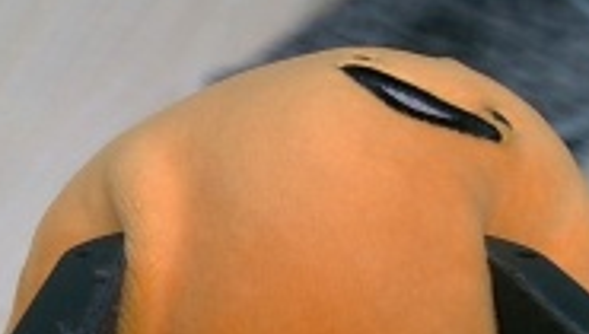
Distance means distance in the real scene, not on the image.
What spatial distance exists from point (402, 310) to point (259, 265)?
1.9cm

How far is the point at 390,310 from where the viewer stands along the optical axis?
0.282 ft

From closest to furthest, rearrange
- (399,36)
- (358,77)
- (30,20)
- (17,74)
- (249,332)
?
(249,332) → (358,77) → (399,36) → (17,74) → (30,20)

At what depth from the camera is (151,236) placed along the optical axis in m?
0.092

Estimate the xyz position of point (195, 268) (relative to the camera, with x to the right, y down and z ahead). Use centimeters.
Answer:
(-1.3, 1.3, 8.9)

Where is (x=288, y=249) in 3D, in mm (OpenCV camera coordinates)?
(-1, 11, 88)

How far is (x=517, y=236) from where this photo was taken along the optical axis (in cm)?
10.5

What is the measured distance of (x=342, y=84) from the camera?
0.353ft

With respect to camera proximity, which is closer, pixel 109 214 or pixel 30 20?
pixel 109 214

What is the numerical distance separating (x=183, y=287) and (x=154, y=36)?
24.0 centimetres

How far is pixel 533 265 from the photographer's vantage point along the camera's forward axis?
0.301 ft

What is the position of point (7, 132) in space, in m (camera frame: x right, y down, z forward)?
(-0.116, -0.014, 0.271)

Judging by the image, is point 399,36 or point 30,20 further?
point 30,20

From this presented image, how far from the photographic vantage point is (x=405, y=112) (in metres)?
0.106

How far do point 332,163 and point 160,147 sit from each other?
2.6cm

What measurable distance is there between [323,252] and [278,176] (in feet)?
0.040

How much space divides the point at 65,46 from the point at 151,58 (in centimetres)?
4.1

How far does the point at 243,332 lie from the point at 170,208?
21 millimetres

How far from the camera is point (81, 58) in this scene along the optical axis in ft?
0.989

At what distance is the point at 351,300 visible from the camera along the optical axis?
8.6cm

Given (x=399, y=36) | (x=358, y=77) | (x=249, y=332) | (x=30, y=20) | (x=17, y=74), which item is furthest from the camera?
(x=30, y=20)

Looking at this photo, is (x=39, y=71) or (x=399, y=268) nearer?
(x=399, y=268)

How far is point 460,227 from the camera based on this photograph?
0.309 feet
